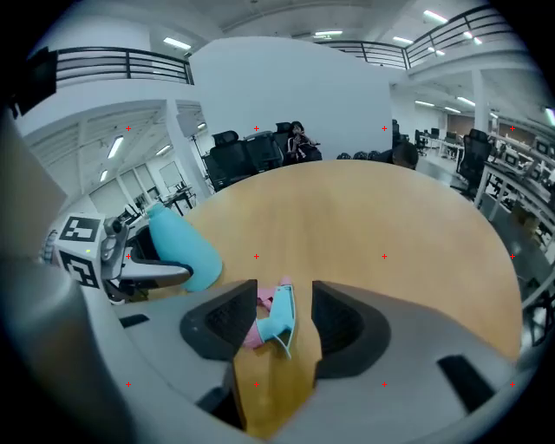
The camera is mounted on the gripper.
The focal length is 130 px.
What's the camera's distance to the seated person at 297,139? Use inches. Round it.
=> 70 inches.
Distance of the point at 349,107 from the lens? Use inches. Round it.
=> 67 inches.
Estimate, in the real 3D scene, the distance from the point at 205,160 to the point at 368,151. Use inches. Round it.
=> 121 inches.
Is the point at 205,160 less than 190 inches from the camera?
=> Yes.
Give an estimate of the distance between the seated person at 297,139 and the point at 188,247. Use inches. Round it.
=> 82 inches.
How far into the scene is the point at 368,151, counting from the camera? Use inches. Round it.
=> 81 inches.
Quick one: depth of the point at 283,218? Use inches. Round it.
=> 12 inches.
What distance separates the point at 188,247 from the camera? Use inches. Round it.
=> 6 inches.
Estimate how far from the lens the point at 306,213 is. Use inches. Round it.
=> 11 inches.
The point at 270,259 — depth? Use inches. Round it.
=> 8 inches.
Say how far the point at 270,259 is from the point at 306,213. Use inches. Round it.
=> 5 inches.
